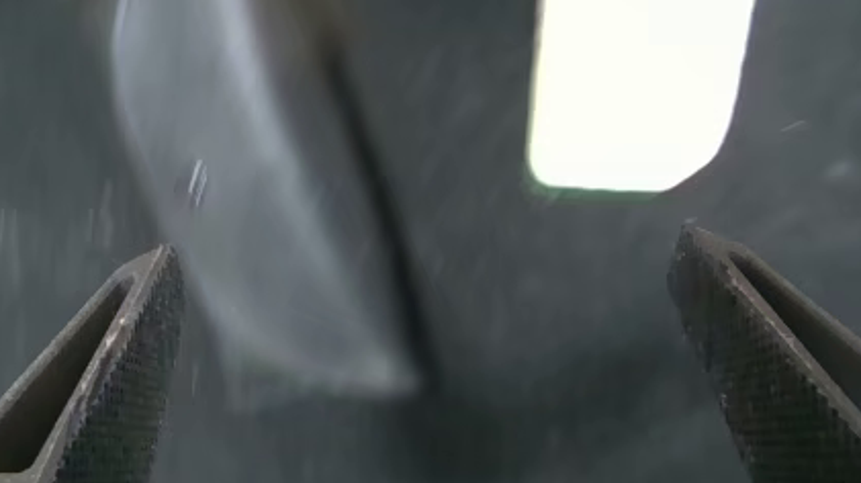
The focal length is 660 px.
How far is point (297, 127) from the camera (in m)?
0.231
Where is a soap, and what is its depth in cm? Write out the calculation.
Pixel: (645, 48)
Edge pixels: (533, 43), (743, 59)
Span in the image = sqrt((743 - 533)^2 + (59 - 43)^2) = 211 px
Physical span: about 7.6 cm
Distance = focal length * physical span / span in the image = 660 * 7.6 / 211 = 23.8 cm
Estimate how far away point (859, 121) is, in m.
0.241
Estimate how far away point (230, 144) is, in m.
0.231
